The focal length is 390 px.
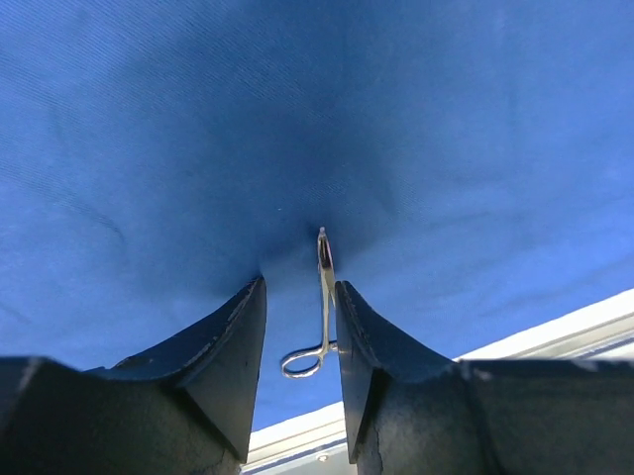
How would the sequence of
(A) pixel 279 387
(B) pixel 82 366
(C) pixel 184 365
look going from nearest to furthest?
(C) pixel 184 365, (B) pixel 82 366, (A) pixel 279 387

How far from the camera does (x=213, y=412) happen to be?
0.234ft

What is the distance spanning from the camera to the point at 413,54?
0.320 ft

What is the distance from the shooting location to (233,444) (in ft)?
0.286

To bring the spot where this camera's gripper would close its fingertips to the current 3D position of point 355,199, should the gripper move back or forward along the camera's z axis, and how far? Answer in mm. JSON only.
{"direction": "back", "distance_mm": 21}

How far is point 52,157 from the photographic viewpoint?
9.8 centimetres

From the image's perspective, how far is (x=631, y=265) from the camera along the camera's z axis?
0.660 ft

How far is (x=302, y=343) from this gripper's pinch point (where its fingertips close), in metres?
0.054

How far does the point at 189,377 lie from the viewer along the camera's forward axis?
61 millimetres

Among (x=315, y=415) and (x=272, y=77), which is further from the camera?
(x=315, y=415)

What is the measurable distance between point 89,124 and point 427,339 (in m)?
0.191

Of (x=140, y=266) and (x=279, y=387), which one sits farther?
(x=279, y=387)

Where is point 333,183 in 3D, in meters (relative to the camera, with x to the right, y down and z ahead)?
(0.006, -0.018, 0.122)

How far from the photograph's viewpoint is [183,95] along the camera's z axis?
3.69 inches

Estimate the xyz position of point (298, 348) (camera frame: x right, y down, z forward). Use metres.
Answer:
(-0.008, 0.053, 0.195)

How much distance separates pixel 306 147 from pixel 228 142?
0.072 feet

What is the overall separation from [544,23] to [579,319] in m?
0.218

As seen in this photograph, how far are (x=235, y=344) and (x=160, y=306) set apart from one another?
0.228 ft

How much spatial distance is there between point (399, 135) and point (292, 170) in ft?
0.108

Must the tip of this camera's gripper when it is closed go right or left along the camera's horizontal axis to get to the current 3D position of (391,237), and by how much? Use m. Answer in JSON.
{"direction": "right", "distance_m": 0.034}

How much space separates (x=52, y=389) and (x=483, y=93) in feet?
0.383

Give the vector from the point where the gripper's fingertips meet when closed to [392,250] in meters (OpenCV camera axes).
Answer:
(0.035, -0.014, 0.002)

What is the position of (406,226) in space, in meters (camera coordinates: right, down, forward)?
(0.034, -0.006, 0.143)

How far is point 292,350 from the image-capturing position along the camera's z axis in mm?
195

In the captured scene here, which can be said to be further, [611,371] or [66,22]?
[66,22]

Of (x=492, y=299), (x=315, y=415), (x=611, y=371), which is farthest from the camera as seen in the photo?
(x=315, y=415)

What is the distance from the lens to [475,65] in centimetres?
10.2
